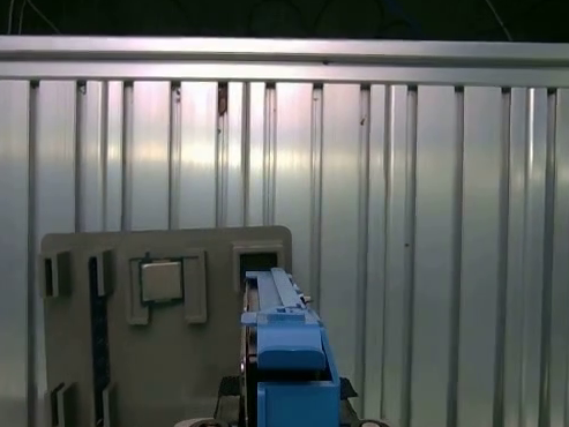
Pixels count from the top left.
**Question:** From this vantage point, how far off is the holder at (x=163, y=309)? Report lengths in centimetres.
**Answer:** 37

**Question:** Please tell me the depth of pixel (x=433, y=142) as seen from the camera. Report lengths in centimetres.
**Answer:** 40

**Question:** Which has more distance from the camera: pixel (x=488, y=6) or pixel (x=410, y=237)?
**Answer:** pixel (x=488, y=6)

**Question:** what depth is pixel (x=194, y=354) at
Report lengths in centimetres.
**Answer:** 37

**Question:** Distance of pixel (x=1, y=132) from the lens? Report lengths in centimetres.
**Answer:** 37

